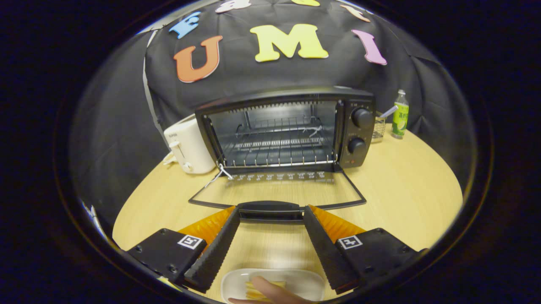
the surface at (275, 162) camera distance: 28 cm
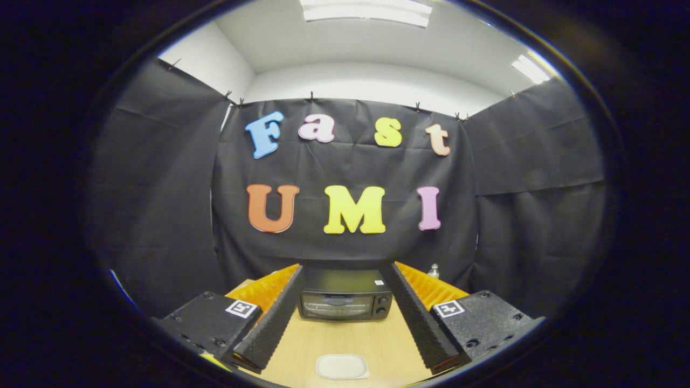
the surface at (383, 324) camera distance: 51 cm
